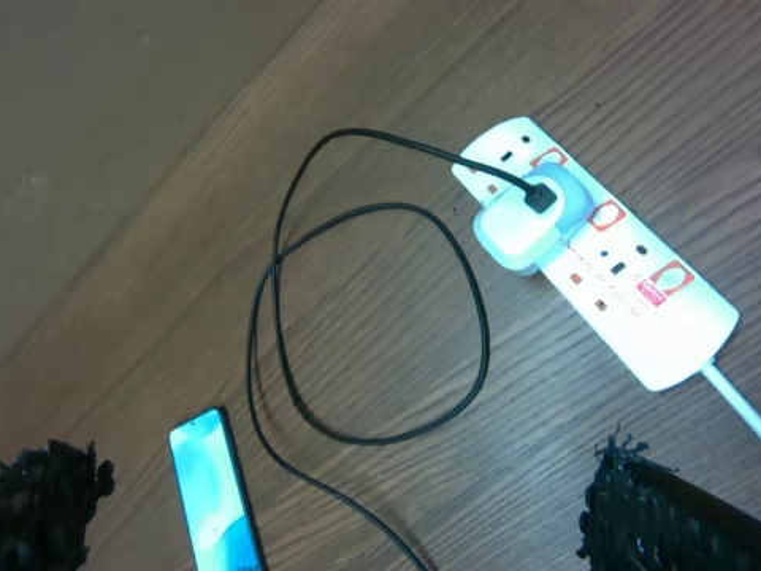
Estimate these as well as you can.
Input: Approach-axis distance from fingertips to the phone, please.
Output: approx. 29.9 cm
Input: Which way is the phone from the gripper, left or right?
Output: left
